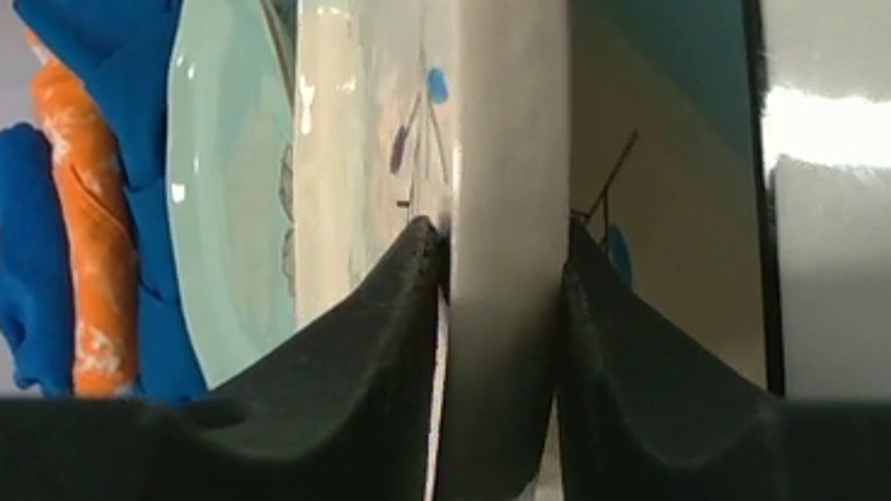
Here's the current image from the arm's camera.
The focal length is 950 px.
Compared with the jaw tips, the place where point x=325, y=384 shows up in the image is lower.
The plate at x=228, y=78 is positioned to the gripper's left.
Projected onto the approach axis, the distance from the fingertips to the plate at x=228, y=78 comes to 19.9 cm.
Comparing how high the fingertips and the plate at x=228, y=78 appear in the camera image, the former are lower.
